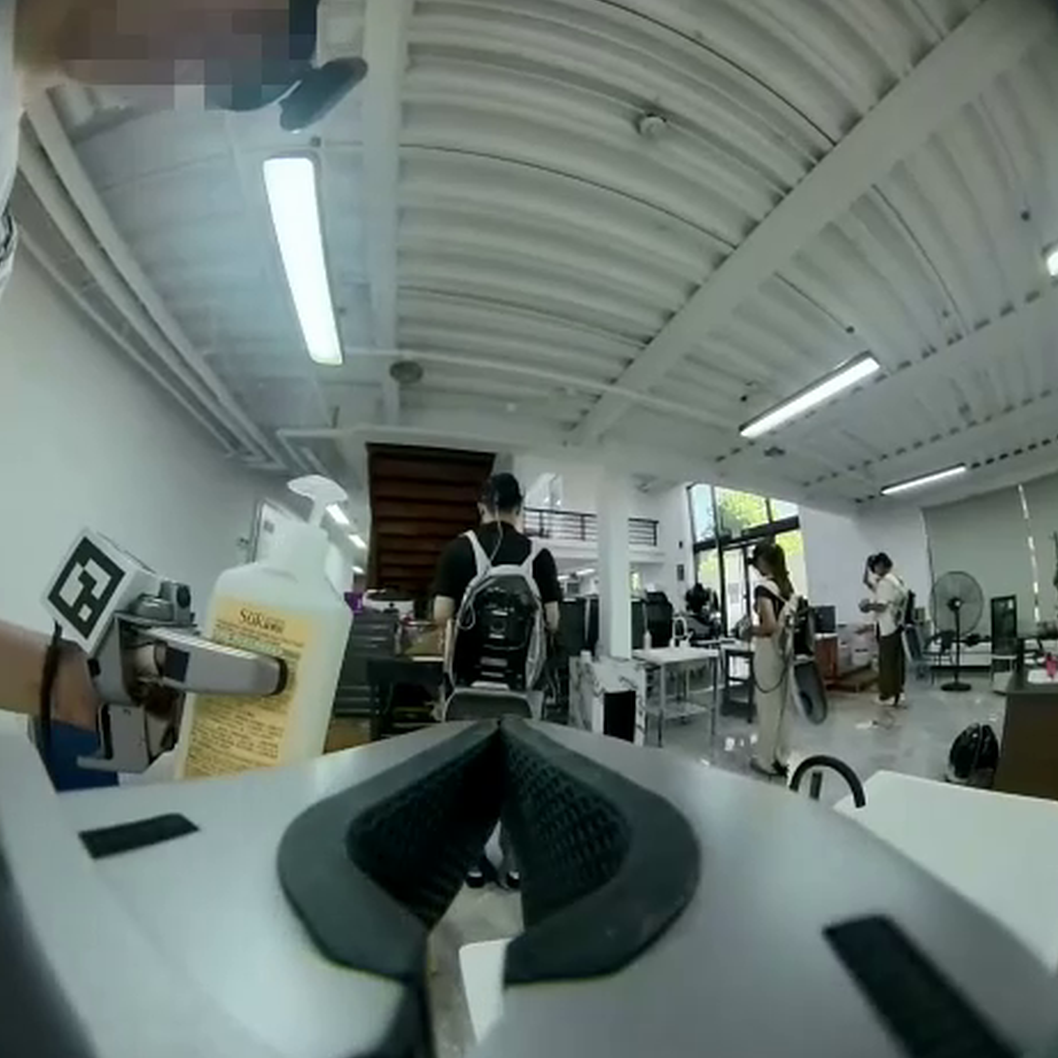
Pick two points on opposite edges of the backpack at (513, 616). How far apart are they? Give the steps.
Real size ≈ 28.9 cm
Opposite edges: (460, 609), (542, 621)
Apparent size = √((542 − 460)² + (621 − 609)²) = 83 px
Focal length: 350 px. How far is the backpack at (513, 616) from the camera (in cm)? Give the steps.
Distance from the camera = focal length × real size ÷ apparent size = 350 × 28.9 ÷ 83 = 121.9 cm
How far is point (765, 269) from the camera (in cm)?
114.2
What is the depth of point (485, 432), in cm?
290.8
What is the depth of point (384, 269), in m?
1.367
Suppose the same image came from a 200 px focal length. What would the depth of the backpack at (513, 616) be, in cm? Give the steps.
Distance from the camera = focal length × real size ÷ apparent size = 200 × 28.9 ÷ 83 = 69.6 cm
